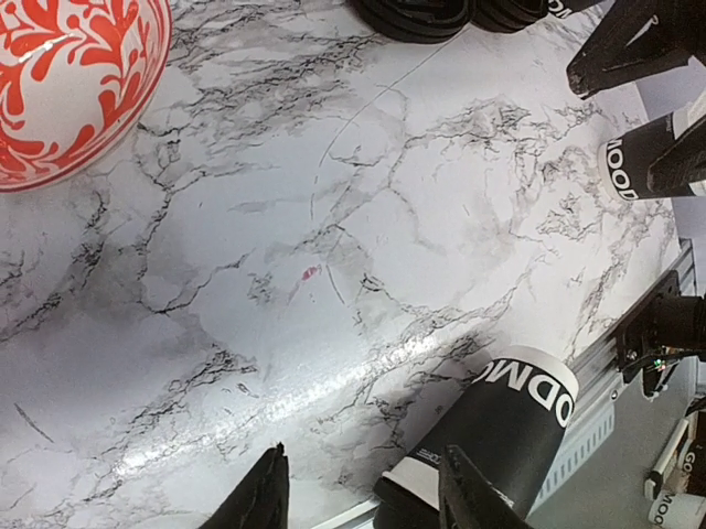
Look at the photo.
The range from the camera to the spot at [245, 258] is 18.2 centimeters.
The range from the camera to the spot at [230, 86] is 17.9 centimeters.
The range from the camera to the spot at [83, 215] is 14.9 centimeters.
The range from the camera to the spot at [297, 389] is 19.0 centimeters.
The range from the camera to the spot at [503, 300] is 24.8 centimeters.
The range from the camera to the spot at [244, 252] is 18.2 centimeters.
